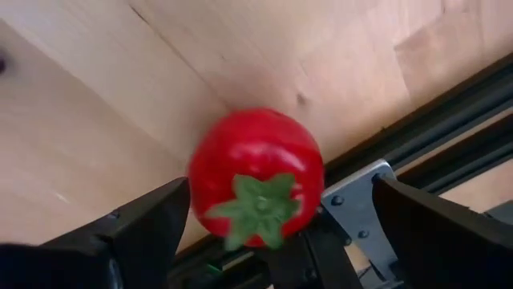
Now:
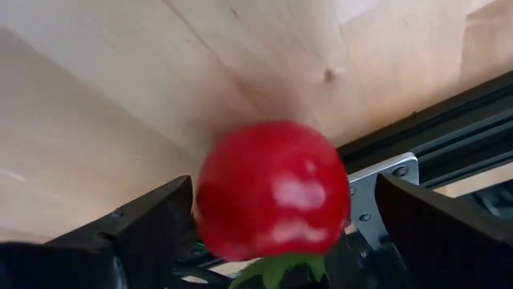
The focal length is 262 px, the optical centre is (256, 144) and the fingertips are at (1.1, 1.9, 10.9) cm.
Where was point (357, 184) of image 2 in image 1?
[342, 193]
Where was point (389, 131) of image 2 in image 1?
[365, 145]
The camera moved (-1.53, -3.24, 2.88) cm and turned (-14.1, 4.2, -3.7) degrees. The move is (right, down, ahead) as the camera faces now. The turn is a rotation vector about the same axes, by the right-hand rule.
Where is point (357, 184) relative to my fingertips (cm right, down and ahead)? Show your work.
In image 1: (342, 193)
Lens distortion: small
Corrected for the turn = (342, 193) rotated by (14.1, -4.2, 3.7) degrees = (319, 132)
Parallax in y = 132 - 184 = -52 px
Pixels from centre = 132 - 144 = -12 px
Depth = (focal length × move down - pixels from centre × move ahead) / parallax = (262 × (-3.24) - (-12) × 2.88) / (-52) = (-848.88 - (-34.56)) / (-52) = -814.32 / (-52) = 15.7 cm
Right of the camera = (x - centre x) × depth / focal length = (357 - 256) × 15.7 / 262 = 6.1 cm
Down from the camera = (y - centre y) × depth / focal length = (184 - 144) × 15.7 / 262 = 2.4 cm
From the fingertips = (right, down, depth) - fingertips = (6.1, 2.4, 15.7) - (1.1, 1.9, 10.9) = (5.0, 0.5, 4.8) cm
Would the fingertips close on that exact spot? no
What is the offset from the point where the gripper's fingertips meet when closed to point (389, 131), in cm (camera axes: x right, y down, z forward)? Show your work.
In image 1: (365, 145)
Lens distortion: small
Corrected for the turn = (365, 145) rotated by (14.1, -4.2, 3.7) degrees = (347, 87)
Parallax in y = 87 - 131 = -44 px
Pixels from centre = 87 - 144 = -57 px
Depth = (focal length × move down - pixels from centre × move ahead) / parallax = (262 × (-3.24) - (-57) × 2.88) / (-44) = (-848.88 - (-164.16)) / (-44) = -684.72 / (-44) = 15.6 cm
Right of the camera = (x - centre x) × depth / focal length = (389 - 256) × 15.6 / 262 = 7.9 cm
Down from the camera = (y - centre y) × depth / focal length = (131 - 144) × 15.6 / 262 = -0.8 cm
From the fingertips = (right, down, depth) - fingertips = (7.9, -0.8, 15.6) - (1.1, 1.9, 10.9) = (6.8, -2.7, 4.7) cm
Would the fingertips close on that exact spot? no
